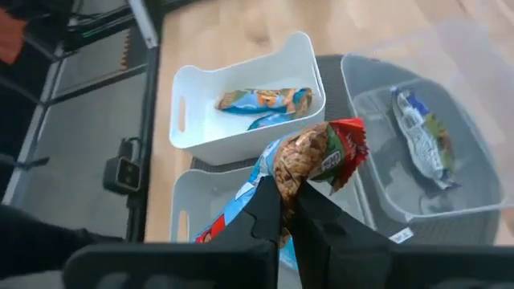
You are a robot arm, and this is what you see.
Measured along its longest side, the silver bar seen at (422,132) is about 0.121 meters.
